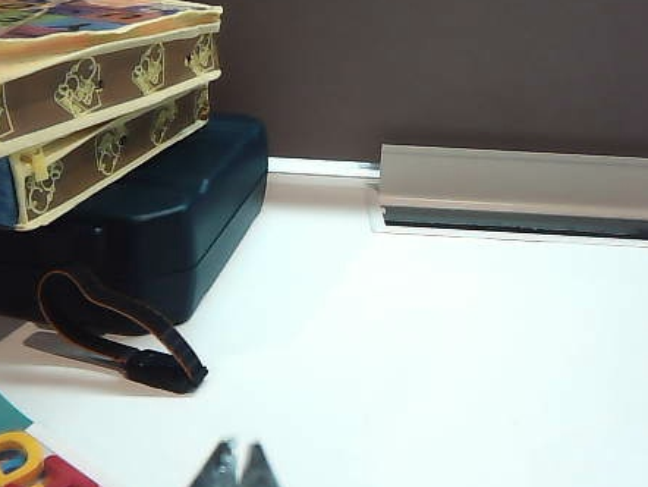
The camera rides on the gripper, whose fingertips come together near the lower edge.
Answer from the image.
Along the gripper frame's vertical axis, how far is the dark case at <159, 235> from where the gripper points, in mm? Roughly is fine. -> down: 145
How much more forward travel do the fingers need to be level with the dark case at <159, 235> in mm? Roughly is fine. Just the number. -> 298
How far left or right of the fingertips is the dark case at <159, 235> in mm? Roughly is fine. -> left: 86
